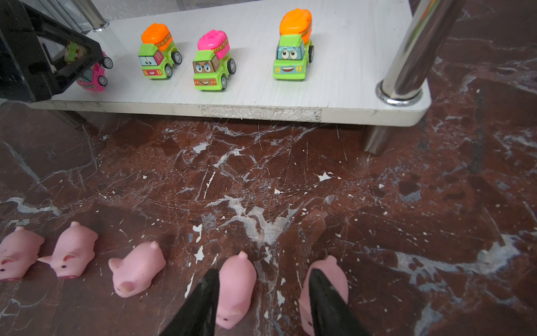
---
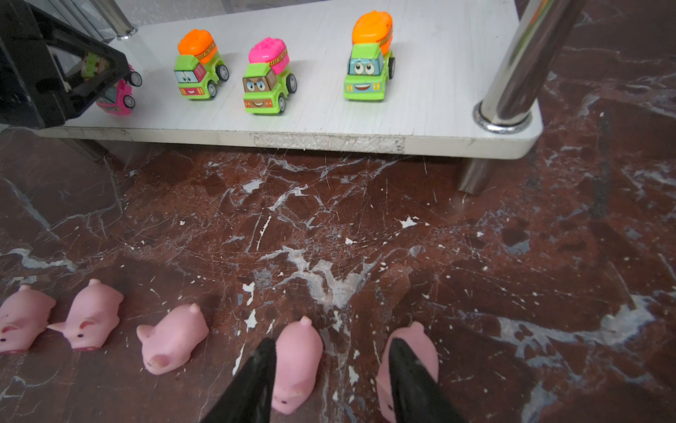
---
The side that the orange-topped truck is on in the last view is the left.
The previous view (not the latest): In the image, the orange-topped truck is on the left.
